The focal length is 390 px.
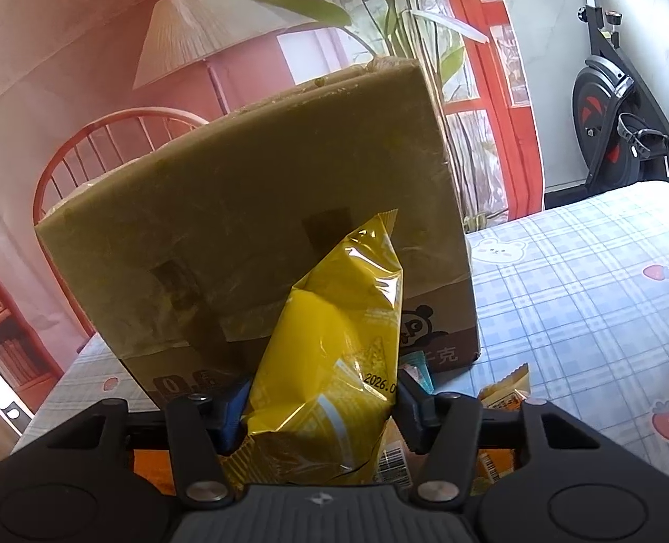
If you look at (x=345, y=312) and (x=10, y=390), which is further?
(x=10, y=390)

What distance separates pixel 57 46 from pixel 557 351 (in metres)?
0.747

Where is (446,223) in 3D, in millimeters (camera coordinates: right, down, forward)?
(67, -28, 228)

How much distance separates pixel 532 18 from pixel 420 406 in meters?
1.715

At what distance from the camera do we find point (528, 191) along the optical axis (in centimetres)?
66.6

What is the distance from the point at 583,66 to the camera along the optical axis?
122.3 centimetres

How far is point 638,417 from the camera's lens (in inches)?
7.23

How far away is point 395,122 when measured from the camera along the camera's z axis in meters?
0.199

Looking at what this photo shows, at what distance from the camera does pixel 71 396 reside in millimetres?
436

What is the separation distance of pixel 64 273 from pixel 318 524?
0.997ft

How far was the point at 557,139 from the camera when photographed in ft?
4.618

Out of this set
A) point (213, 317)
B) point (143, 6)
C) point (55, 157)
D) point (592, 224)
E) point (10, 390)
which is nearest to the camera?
point (213, 317)

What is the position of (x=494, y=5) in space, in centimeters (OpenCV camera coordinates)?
(27.4, -44.9, 51.3)

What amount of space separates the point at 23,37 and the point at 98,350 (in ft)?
1.779

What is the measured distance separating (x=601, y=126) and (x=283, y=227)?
4.496 feet

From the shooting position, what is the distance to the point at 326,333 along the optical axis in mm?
130

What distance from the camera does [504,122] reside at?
602 mm

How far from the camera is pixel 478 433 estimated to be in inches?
2.93

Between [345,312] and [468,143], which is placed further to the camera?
[468,143]

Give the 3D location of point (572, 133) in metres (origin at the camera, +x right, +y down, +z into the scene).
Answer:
(1.014, -0.589, 1.377)

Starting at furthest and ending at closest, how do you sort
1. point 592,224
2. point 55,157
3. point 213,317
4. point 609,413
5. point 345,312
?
point 55,157 → point 592,224 → point 213,317 → point 609,413 → point 345,312

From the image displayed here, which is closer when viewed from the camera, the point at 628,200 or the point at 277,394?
the point at 277,394

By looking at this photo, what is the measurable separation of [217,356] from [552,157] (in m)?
1.646
